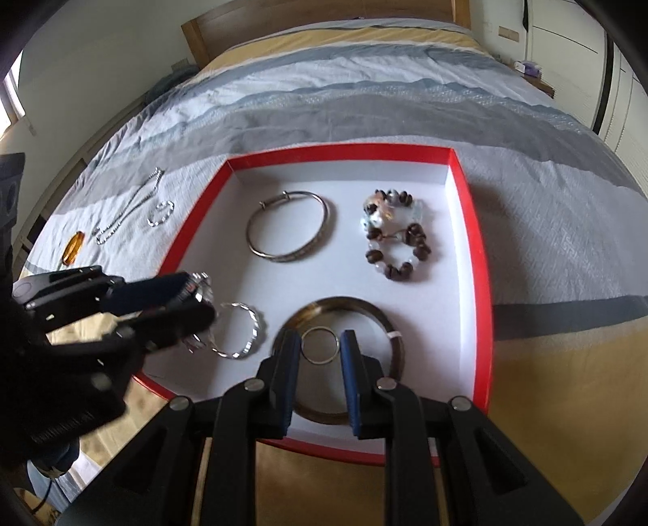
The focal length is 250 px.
Operator: Given 5.5 cm, is the point at (293, 370) nearer the camera than that?
A: Yes
B: No
Robot: B
Operator: How far are the point at (519, 204) and the point at (390, 291) from each other?
A: 3.8 cm
B: 14.5 cm
C: 7.4 cm
D: 28.2 cm
Robot: B
Operator: Report the depth value at the point at (280, 259).
A: 34.1 cm
B: 9.1 cm
C: 17.6 cm
Robot: C
Operator: From the camera's point of view, how much farther is the point at (276, 63) than the point at (519, 204)?
A: 22.9 cm
B: 47.6 cm
C: 33.0 cm
Robot: B
Operator: How far off is the point at (280, 259) from the point at (293, 370)?
A: 16.2 cm
B: 9.9 cm
Robot: B
Operator: For this image, determine the depth of the point at (289, 421).
A: 7.2 cm
B: 10.8 cm
Robot: A
Operator: If I'm looking through this camera, how far away is the point at (390, 291)?
A: 21.2 cm
B: 7.4 cm
C: 14.9 cm
D: 10.5 cm
Robot: C
Operator: Let me check the distance from the point at (276, 63) to the point at (289, 421).
A: 97.1 cm
B: 63.1 cm
Robot: A
